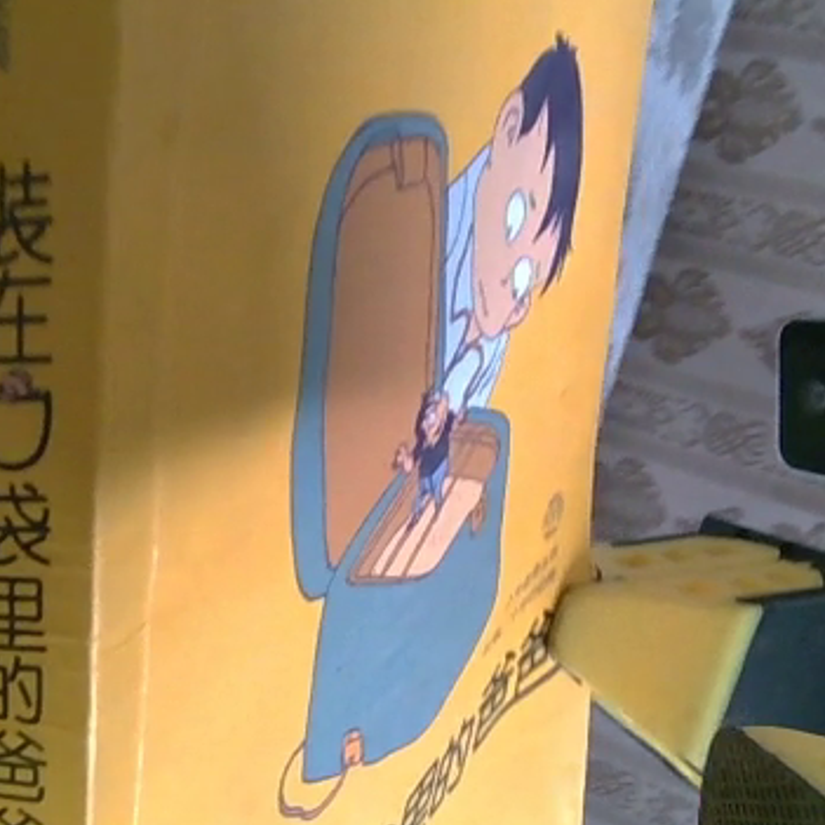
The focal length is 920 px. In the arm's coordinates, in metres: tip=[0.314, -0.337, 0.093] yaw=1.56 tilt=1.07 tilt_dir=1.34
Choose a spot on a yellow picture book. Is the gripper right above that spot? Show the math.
Yellow picture book: pixel (287, 132)
Going straight down, the gripper lands at: (261, 732)
Error right in the image ≈ 0.020 m
Error up in the image ≈ 0.057 m
Image right, in the arm's axes = (cos(yaw), sin(yaw)) = (cos(1.56), sin(1.56)) = (0.011, 1.000)
Image up, in the arm's axes = (-sin(yaw), cos(yaw)) = (-1.000, 0.011)
Move = error right × image right + error up × image up = 0.020 × (0.011, 1.000) + 0.057 × (-1.000, 0.011) = (-0.057, 0.021) m
Goal = tip + move = (0.314, -0.337) + (-0.057, 0.021) = (0.257, -0.316) m
Distance to move = √((-0.057)² + 0.021²) = 0.061 m
Lined up (within 0.02 m)? 0.061 ≥ 0.02, so no
